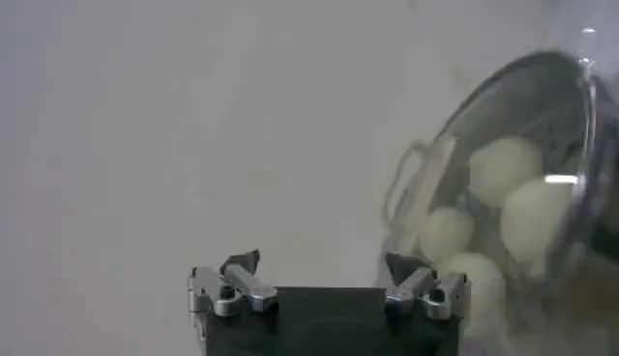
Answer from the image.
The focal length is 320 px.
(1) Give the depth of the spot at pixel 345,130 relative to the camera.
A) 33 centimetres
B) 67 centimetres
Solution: B
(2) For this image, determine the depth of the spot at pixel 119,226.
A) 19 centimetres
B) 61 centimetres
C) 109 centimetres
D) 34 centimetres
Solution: B
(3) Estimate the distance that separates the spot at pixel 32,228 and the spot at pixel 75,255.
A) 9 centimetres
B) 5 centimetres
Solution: A
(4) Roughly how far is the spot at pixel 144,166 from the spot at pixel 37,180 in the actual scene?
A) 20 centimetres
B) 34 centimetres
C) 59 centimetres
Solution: A
